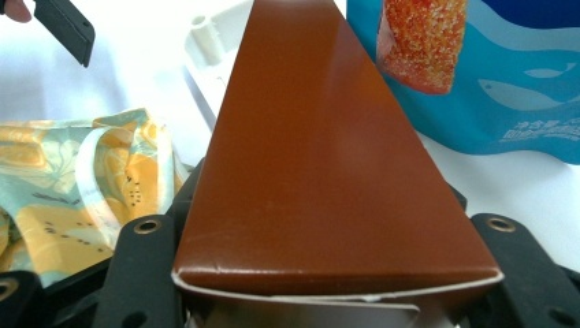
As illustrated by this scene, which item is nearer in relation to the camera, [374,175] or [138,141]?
[374,175]

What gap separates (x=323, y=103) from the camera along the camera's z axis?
9.5 cm

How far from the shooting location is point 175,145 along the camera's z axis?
8.32 inches

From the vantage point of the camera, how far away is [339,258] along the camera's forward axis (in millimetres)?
57

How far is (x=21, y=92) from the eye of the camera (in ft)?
0.90

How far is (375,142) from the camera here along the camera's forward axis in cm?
8.3

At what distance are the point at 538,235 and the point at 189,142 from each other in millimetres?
210

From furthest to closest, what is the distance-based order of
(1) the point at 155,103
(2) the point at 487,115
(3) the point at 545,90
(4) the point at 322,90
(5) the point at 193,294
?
(1) the point at 155,103, (2) the point at 487,115, (3) the point at 545,90, (4) the point at 322,90, (5) the point at 193,294

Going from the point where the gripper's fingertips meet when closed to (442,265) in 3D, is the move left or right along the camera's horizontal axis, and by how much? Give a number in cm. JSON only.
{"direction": "right", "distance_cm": 2.1}

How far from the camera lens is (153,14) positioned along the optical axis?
0.980 ft

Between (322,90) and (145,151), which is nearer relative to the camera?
(322,90)

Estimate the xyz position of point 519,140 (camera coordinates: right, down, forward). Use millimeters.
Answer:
(120, -12, 154)

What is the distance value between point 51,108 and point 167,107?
0.376 feet

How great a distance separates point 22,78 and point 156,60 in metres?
0.14

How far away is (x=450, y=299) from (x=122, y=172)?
0.15 metres

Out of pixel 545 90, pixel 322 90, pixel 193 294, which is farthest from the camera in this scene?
pixel 545 90

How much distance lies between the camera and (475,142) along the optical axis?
161 millimetres

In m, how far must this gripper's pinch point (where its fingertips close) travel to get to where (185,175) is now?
0.09

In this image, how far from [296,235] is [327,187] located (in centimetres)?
1.5

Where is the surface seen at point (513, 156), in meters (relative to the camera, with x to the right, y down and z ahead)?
(0.127, -0.004, 0.167)

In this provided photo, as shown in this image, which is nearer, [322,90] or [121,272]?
[121,272]

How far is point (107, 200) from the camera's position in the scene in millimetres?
129

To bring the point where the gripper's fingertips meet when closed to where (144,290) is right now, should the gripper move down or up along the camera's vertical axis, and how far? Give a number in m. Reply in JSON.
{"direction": "down", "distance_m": 0.019}

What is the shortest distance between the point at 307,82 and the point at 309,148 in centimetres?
3.4

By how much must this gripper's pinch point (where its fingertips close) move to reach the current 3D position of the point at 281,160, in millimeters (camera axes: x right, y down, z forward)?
(-11, -7, -37)

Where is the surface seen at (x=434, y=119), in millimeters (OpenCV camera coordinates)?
(81, -25, 166)

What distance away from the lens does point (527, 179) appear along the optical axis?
16.0 centimetres
